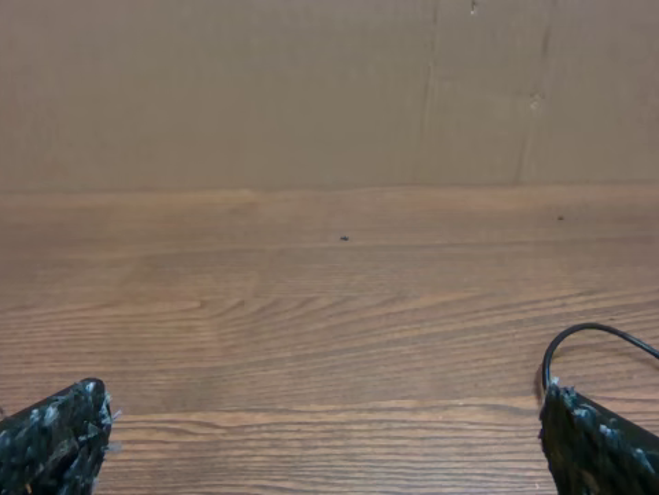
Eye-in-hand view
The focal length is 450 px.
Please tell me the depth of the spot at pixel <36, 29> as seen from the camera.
I'd estimate 51.7 centimeters.
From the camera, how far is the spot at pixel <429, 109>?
It's 58.0 centimeters away.
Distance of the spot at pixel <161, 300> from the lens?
Depth: 40.2 centimeters.
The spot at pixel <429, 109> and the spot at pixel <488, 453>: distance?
It comes to 43.7 centimeters.
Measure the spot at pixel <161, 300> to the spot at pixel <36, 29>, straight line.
About 37.3 centimeters apart.
